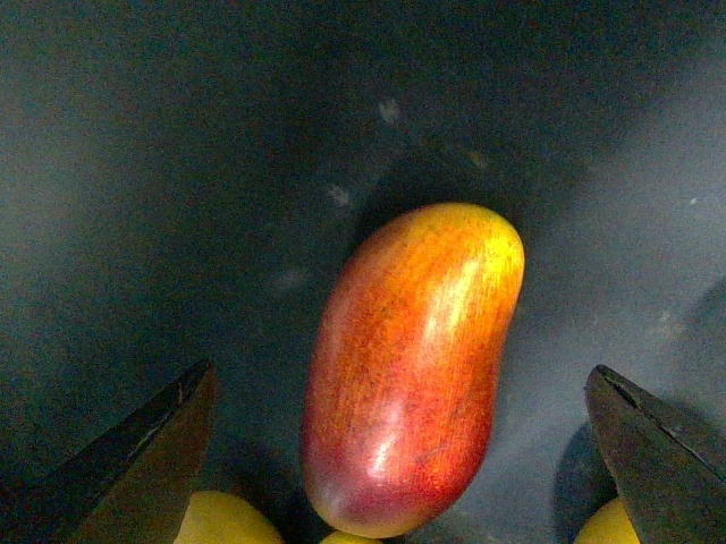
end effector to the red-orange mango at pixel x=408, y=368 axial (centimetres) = 2.0
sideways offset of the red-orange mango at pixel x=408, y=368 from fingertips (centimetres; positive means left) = -0.5
